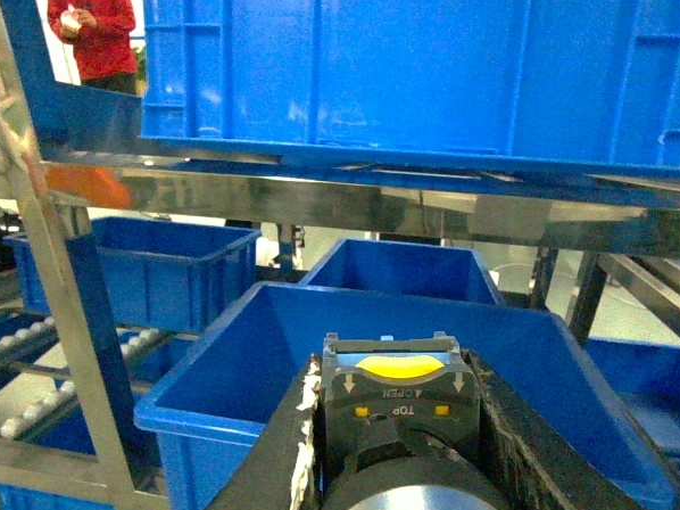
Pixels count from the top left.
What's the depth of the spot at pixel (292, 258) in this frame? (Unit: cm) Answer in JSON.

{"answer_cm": 120.6}

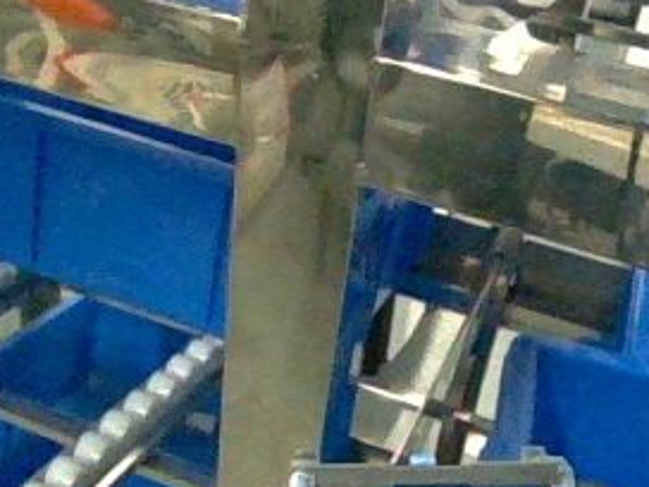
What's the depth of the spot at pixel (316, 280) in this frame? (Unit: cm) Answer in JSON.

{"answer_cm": 28.1}

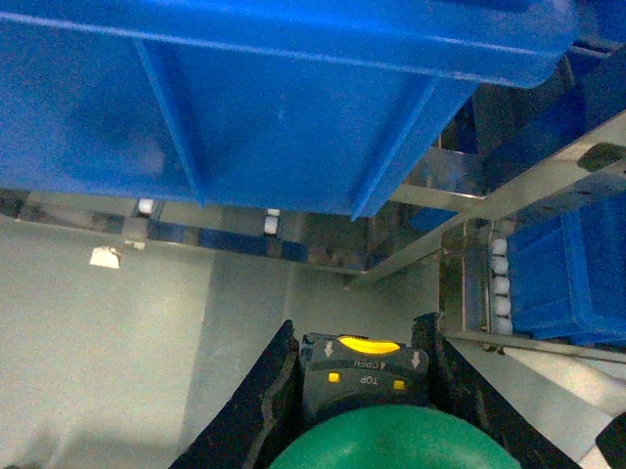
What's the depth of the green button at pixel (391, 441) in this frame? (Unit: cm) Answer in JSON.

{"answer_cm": 6.4}

